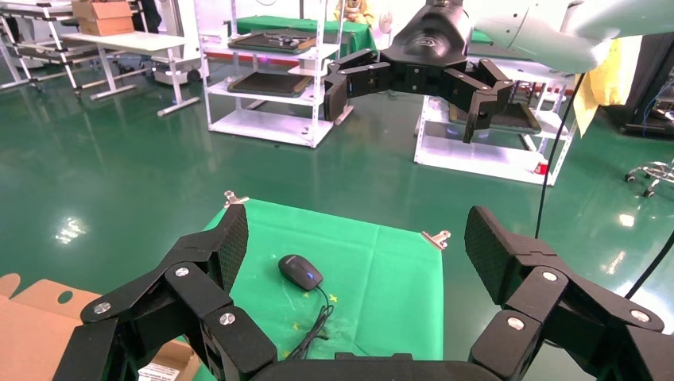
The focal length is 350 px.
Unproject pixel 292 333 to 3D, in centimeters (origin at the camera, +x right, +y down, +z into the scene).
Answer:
(-8.3, 25.7, 63.4)

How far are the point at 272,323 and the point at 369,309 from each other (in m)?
0.192

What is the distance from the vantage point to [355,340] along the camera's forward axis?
630 millimetres

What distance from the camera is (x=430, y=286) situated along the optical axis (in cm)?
74.7

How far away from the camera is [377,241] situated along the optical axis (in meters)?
0.857

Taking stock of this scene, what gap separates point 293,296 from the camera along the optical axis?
705 mm

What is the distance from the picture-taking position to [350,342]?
24.68 inches

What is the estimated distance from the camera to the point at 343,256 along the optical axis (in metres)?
0.806

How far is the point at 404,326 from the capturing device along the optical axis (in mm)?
660

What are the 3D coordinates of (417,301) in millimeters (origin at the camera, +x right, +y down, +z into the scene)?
(164, 220, 711)

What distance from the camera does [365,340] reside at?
631 mm

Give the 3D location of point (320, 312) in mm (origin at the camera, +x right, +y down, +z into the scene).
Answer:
(-33, 229, 670)

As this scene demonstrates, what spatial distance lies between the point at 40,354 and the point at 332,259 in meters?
0.542

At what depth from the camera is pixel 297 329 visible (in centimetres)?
64.3
